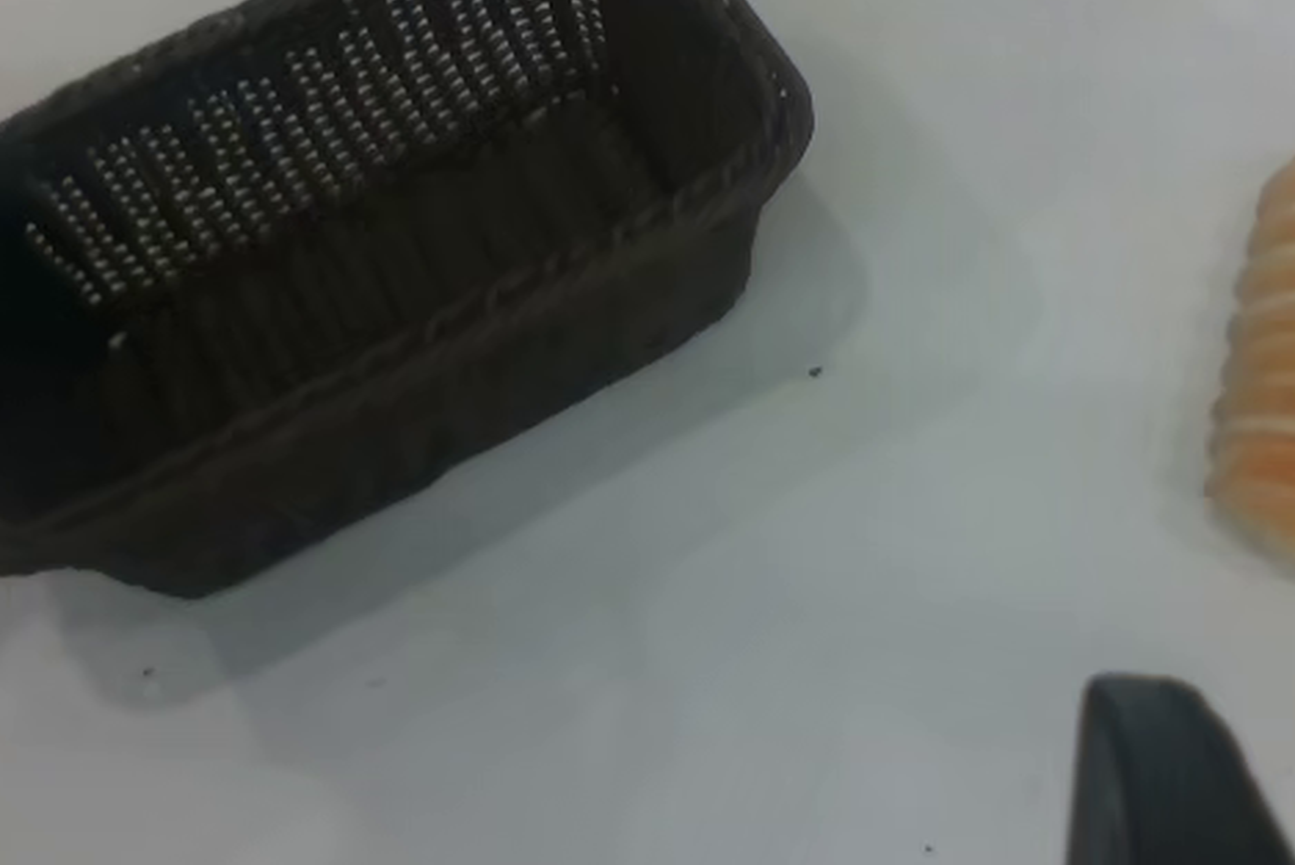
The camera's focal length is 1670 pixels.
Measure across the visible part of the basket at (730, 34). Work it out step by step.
Real size ≈ 17.7 cm
Edge pixels: (205, 20), (390, 505)
Apparent size = √((390 − 205)² + (505 − 20)²) = 519 px
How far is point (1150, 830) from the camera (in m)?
0.101
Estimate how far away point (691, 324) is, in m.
0.580
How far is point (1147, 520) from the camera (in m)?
0.512
